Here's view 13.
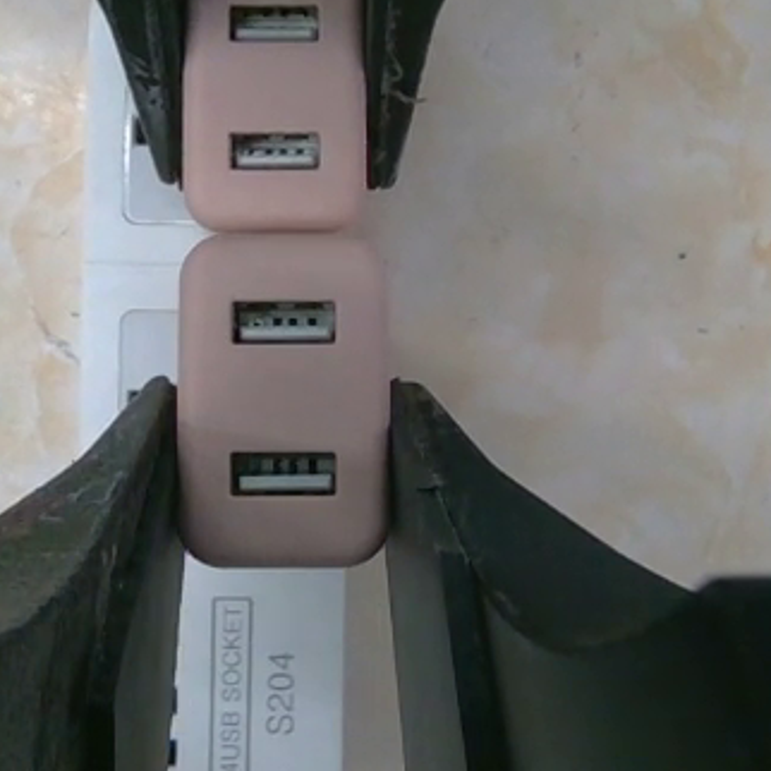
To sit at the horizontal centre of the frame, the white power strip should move right.
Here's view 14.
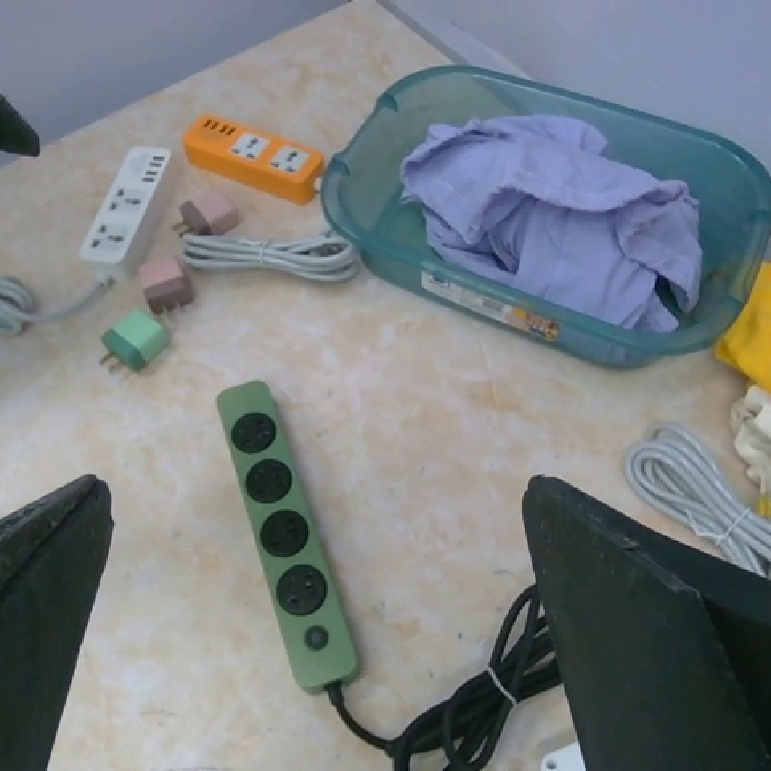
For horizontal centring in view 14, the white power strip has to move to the right.
